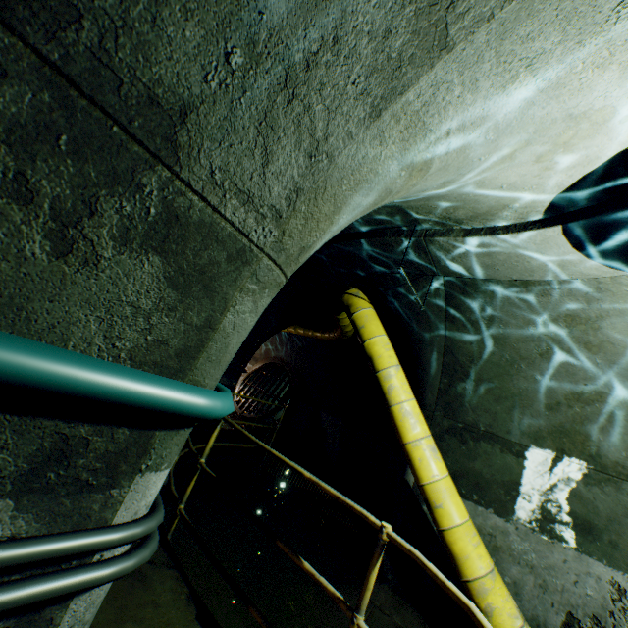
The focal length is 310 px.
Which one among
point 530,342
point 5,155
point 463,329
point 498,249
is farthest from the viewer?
point 463,329

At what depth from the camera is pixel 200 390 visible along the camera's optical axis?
1.12m

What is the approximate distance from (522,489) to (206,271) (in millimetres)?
4908

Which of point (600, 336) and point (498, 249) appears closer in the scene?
point (498, 249)

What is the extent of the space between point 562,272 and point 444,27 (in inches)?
110

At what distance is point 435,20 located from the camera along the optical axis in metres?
1.05

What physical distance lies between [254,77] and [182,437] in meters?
1.26

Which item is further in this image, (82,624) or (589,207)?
(589,207)

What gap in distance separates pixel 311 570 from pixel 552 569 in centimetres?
336

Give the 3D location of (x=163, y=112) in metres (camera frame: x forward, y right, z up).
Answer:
(0.83, -0.40, 0.54)

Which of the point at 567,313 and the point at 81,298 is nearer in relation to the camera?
the point at 81,298

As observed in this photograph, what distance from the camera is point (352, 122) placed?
3.82 ft

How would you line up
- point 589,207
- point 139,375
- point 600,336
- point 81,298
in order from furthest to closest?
point 600,336, point 589,207, point 139,375, point 81,298

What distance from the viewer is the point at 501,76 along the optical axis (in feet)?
4.20

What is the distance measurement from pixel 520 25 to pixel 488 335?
12.5ft

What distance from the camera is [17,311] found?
0.76m

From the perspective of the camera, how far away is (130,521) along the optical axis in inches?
43.8

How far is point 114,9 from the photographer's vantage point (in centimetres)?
69

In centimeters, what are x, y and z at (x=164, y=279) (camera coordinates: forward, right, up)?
(99, -47, 11)

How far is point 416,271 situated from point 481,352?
1.56 metres

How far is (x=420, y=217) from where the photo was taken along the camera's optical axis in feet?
10.3

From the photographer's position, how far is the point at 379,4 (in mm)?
962

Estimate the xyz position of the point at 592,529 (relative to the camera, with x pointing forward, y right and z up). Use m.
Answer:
(3.51, 3.11, -2.41)
